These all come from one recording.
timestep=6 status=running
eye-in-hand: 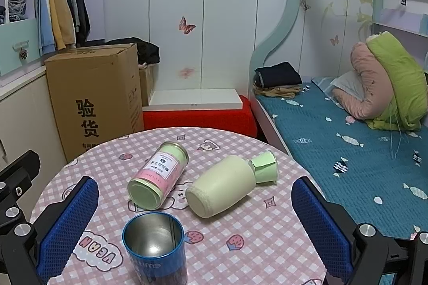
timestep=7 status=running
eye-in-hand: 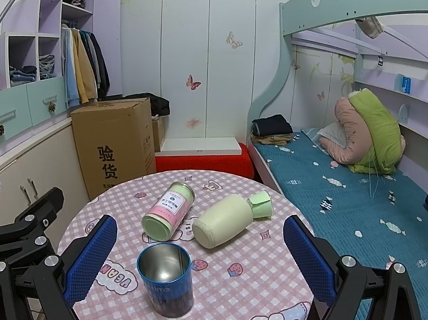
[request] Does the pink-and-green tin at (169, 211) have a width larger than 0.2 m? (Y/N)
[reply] N
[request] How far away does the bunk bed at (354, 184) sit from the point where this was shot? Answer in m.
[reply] The bunk bed at (354, 184) sits about 1.094 m away.
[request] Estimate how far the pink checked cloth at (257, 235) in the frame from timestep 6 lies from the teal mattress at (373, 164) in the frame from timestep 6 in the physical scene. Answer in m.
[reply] Roughly 0.944 m in a straight line.
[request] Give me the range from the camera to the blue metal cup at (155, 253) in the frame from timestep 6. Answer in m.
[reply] I'd say 0.235 m.
